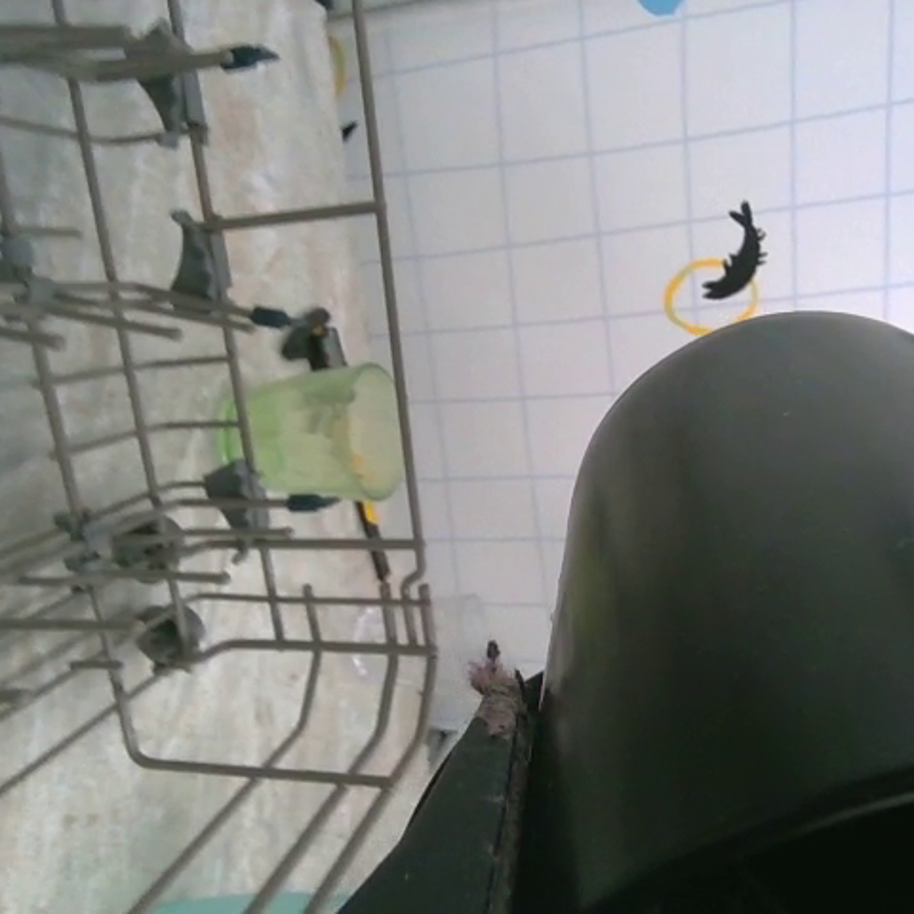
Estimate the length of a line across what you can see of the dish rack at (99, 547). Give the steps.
Actual size ≈ 39.0 cm
Edges: (188, 46), (188, 861)
Size in the image = 861 − 46 = 815 px
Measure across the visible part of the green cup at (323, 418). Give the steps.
Actual size ≈ 7.2 cm
Edges: (316, 371), (336, 495)
Size in the image = √((336 − 316)² + (495 − 371)²) = 126 px
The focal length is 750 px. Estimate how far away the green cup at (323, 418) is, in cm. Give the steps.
Distance from the camera = focal length × actual size / size in the image = 750 × 7.2 / 126 = 42.9 cm
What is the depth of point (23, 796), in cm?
31.1
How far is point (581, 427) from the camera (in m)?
0.708
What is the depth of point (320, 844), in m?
0.532
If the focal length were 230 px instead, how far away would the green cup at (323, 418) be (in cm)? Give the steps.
Distance from the camera = focal length × actual size / size in the image = 230 × 7.2 / 126 = 13.1 cm
